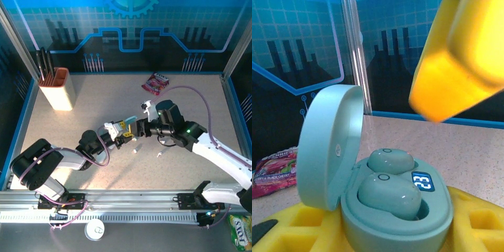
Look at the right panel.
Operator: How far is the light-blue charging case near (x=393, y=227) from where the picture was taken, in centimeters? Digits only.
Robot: 5.5
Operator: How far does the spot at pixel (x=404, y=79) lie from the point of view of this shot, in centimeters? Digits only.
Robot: 75.0
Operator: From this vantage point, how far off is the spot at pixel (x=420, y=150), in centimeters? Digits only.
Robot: 50.6
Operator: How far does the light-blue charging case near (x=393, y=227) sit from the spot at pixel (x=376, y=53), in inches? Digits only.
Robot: 30.6
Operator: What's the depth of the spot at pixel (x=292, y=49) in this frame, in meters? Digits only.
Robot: 0.613
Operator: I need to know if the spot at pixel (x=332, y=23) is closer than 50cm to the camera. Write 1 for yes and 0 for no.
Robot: 0
